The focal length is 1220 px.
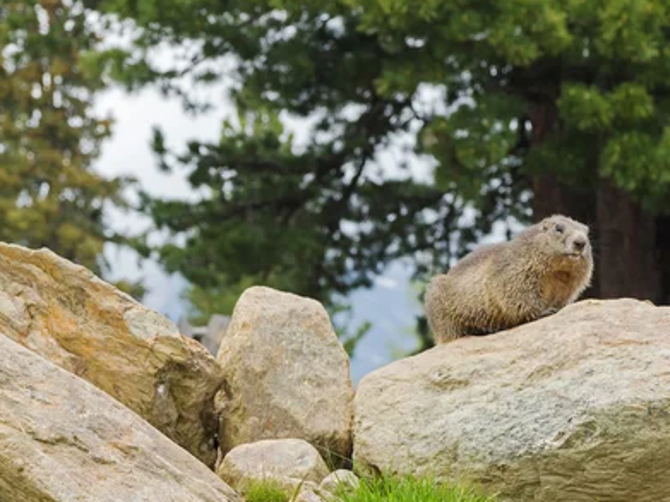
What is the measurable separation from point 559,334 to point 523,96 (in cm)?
707

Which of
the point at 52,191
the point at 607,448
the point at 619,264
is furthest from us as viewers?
the point at 52,191

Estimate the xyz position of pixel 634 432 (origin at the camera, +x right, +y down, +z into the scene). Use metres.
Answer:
(1.47, 0.89, 6.05)

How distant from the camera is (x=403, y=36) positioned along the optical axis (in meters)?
12.2

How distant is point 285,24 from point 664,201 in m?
4.98

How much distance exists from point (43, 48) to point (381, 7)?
6.81 meters

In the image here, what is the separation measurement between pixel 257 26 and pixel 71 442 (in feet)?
30.7

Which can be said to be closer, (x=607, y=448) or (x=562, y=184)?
(x=607, y=448)

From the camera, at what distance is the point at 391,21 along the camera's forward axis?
448 inches

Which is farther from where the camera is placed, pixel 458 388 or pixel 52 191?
pixel 52 191

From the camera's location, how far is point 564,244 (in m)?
7.00

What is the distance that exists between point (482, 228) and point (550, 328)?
1043cm

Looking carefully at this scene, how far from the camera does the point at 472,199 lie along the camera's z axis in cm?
1290

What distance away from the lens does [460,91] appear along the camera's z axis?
1388cm

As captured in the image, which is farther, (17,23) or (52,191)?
(52,191)

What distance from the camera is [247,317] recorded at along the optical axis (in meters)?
7.55

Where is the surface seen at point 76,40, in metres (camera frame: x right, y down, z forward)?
(-3.51, -2.86, 16.46)

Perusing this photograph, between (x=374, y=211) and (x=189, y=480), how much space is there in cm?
1063

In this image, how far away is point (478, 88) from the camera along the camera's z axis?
13.4 metres

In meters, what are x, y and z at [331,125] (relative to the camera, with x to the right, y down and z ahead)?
(-0.05, -1.68, 16.33)

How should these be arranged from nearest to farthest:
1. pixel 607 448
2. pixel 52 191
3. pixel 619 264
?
pixel 607 448 < pixel 619 264 < pixel 52 191

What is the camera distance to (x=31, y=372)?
238 inches

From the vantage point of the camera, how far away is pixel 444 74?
1220 cm
